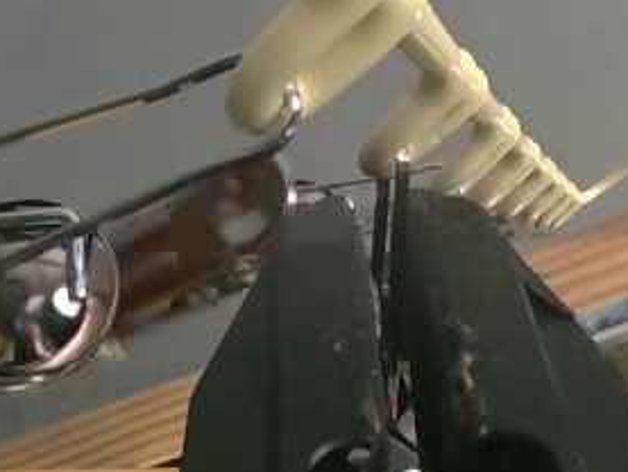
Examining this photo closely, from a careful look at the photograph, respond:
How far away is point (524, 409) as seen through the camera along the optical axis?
6.8 centimetres

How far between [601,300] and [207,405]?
455 mm

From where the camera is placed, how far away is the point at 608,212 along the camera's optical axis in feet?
1.65

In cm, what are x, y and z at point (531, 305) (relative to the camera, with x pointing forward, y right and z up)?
(7.8, 1.9, -0.6)

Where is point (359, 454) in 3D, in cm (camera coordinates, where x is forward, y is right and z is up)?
(6.7, 0.3, -1.6)

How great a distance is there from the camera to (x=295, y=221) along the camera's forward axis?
0.305 ft

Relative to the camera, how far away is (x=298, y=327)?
0.08 meters

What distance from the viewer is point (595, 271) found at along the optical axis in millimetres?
499

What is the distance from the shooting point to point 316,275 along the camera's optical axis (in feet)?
0.27

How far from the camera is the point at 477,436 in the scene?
0.07 meters

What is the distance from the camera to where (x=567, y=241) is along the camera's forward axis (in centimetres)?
50.4

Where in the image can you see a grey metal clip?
[41, 284]
